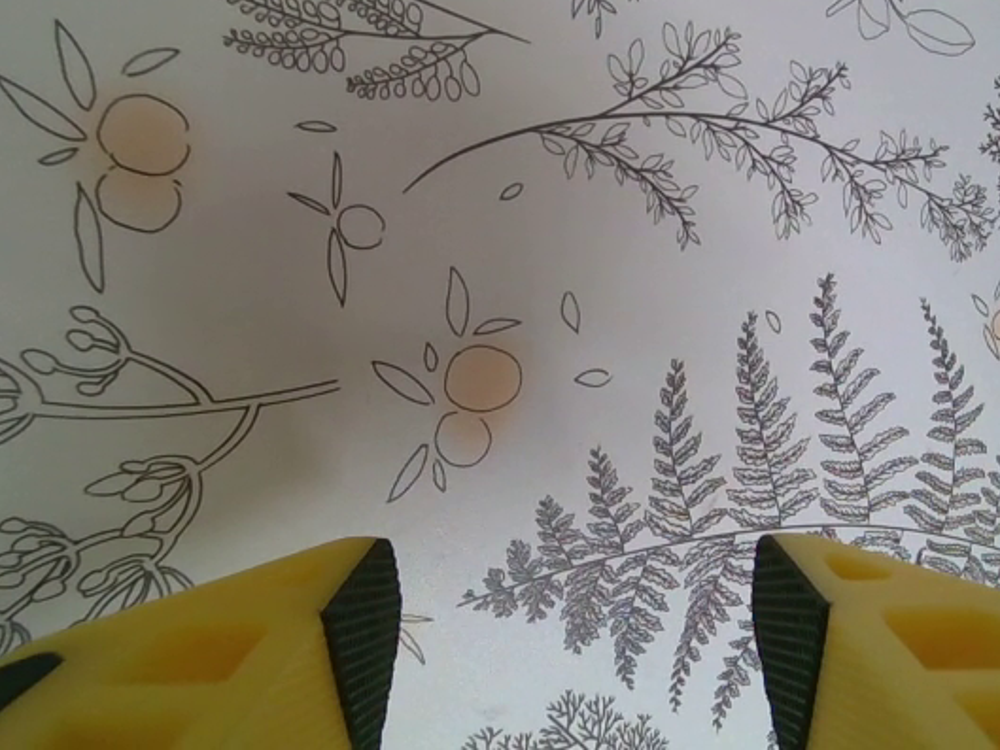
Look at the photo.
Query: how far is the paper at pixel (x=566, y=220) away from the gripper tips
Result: It measures 2.1 in.
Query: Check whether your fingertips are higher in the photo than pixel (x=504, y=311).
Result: No.
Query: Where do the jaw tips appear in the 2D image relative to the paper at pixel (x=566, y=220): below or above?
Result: In the 2D image, the jaw tips are below the paper at pixel (x=566, y=220).
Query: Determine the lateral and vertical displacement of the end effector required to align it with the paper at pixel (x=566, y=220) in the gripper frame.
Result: Shift 0.1 in to the left and 1.2 in up.
